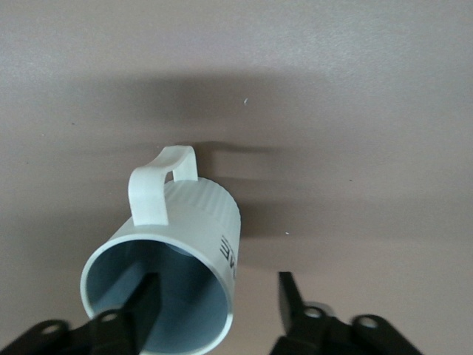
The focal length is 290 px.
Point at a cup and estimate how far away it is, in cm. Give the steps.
Location: (179, 234)
Edges: (121, 227), (234, 285)
Size in pixels = sqrt((234 - 121)^2 + (285 - 227)^2) = 127 px
Actual size: about 7.0 cm
Distance from the camera = focal length * actual size / size in pixels = 290 * 7.0 / 127 = 16.0 cm
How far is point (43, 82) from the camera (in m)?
0.22
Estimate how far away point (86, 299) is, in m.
0.16
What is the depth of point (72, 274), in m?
0.28
